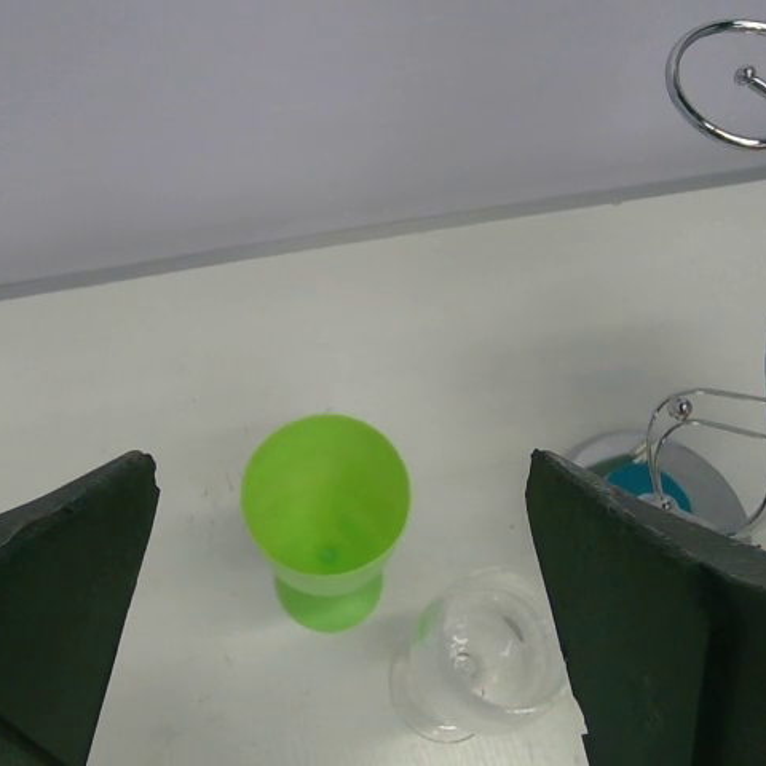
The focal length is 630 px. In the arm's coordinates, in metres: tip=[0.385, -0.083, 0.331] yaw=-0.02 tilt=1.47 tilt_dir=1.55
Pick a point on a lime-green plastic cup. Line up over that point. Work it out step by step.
Lime-green plastic cup: pixel (326, 485)
Where the gripper would land: (331, 683)
Gap right in the picture: about -0.006 m
Gap up in the picture: about 0.090 m
Picture right, in the arm's axes = (cos(yaw), sin(yaw)) = (cos(-0.02), sin(-0.02)) = (1.000, -0.020)
Picture up, in the arm's axes = (-sin(yaw), cos(yaw)) = (0.020, 1.000)
Move = gap right * picture right + gap up * picture up = -0.006 * (1.000, -0.020) + 0.090 * (0.020, 1.000) = (-0.004, 0.090) m
Goal = tip + move = (0.385, -0.083) + (-0.004, 0.090) = (0.381, 0.007) m
Length of the move = sqrt((-0.004)^2 + 0.090^2) = 0.090 m
Lined up to begin with (within 0.02 m)? 0.090 >= 0.02, so no
